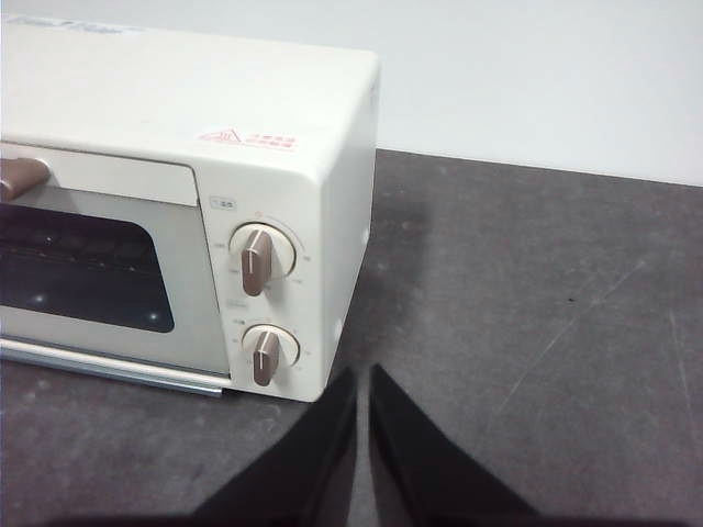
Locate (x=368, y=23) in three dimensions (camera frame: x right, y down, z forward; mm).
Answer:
(11, -306, 638)

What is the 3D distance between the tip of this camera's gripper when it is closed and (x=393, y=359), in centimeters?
29.4

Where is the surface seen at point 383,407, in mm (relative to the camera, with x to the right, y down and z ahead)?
(5, 28, 96)

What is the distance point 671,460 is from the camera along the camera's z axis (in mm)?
350

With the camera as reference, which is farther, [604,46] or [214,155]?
[604,46]

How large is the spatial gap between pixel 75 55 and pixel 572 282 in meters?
0.473

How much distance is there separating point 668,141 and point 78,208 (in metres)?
0.700

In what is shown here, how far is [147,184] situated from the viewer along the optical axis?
256mm

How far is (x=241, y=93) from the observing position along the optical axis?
0.305 m

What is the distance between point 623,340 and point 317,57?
0.355m

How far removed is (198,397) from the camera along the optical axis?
372 mm

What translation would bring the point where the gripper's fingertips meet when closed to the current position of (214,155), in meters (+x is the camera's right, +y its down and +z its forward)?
(-0.072, -0.081, 0.118)

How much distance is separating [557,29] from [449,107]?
15.7cm

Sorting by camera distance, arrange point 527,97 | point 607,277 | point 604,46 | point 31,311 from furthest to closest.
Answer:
point 527,97, point 604,46, point 607,277, point 31,311

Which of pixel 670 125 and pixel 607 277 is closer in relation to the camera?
pixel 607 277

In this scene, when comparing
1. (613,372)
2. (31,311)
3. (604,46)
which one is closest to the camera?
(31,311)

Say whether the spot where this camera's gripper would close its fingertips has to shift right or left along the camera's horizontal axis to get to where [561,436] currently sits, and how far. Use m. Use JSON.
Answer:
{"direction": "right", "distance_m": 0.146}

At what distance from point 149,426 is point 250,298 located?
0.459ft

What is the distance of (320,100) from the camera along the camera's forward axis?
1.005 feet

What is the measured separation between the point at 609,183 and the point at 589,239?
160 millimetres

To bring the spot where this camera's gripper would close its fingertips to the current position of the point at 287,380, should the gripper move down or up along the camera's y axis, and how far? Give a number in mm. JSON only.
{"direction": "down", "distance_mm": 50}

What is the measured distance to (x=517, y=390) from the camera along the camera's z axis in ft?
1.287

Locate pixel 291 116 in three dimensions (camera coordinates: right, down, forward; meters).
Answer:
(-0.039, -0.083, 0.283)

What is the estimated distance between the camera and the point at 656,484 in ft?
1.103

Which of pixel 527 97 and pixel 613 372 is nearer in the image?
pixel 613 372

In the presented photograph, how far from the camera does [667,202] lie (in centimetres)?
65.1

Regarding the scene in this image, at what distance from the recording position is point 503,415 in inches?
14.71
